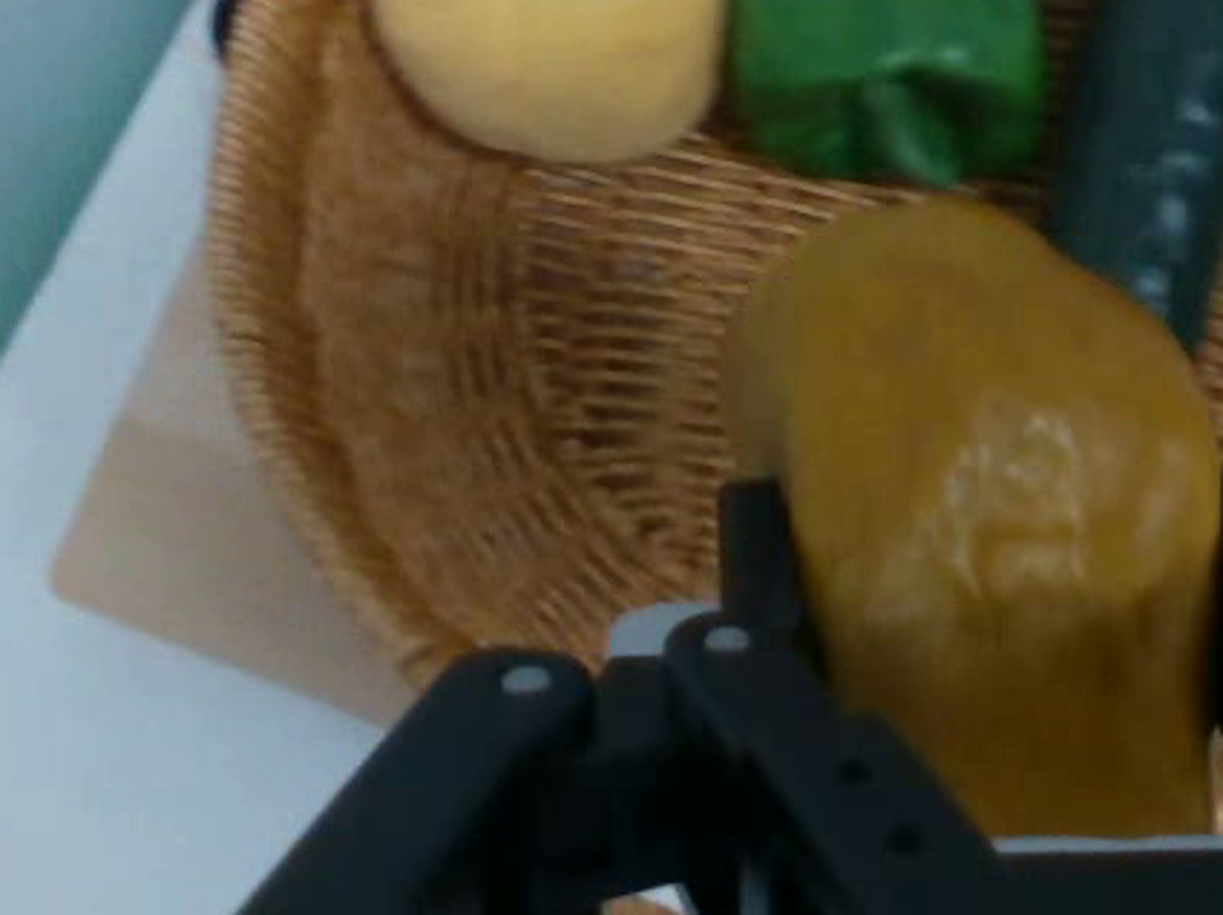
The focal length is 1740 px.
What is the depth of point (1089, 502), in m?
0.168
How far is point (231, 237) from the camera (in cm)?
35.1
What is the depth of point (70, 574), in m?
0.410
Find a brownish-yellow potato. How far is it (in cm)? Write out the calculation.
Location: (991, 504)
Opposite edges: (792, 516), (1218, 516)
Span in the image = 1218 - 792 = 426 px
Actual span ≈ 4.2 cm
Depth = focal length * actual span / span in the image = 1740 * 4.2 / 426 = 17.2 cm
